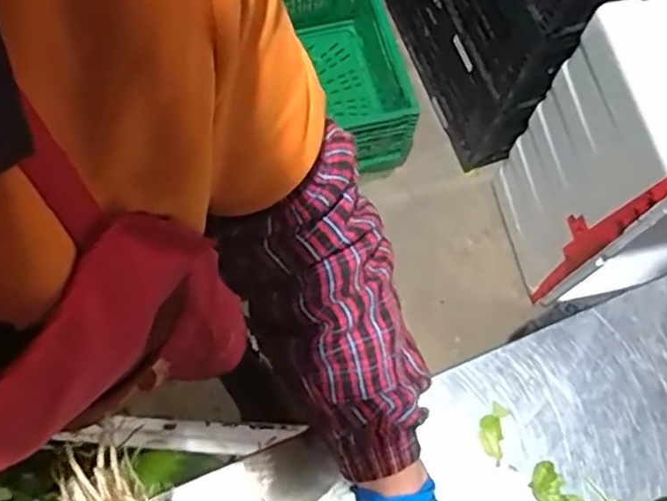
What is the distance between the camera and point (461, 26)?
133.1 centimetres

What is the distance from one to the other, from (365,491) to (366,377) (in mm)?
73

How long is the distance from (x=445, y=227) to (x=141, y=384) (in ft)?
3.481

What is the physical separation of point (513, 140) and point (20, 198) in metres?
1.284

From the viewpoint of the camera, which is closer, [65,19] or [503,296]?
[65,19]

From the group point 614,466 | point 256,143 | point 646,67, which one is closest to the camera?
point 256,143

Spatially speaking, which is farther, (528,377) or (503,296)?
(503,296)

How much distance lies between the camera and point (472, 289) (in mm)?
1539

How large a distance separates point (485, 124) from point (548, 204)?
0.776 ft

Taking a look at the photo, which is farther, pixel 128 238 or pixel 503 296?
pixel 503 296

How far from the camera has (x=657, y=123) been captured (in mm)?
890

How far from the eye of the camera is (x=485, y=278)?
1530 mm

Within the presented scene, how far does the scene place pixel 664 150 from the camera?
0.875 metres

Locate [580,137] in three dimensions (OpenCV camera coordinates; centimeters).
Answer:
(40.6, -18.8, 109.3)

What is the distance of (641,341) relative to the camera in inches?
22.56

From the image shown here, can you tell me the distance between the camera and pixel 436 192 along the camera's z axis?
1601 millimetres

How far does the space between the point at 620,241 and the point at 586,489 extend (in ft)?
2.125

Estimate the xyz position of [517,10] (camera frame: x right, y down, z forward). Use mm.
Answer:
(304, -398, 1087)

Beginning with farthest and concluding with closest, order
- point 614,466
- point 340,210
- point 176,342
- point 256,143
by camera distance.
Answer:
point 176,342, point 614,466, point 340,210, point 256,143

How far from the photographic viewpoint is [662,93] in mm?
911

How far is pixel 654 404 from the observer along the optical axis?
0.558 metres

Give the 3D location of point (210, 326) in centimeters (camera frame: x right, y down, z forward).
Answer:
(-12.1, 7.3, 65.2)

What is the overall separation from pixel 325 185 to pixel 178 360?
323 mm
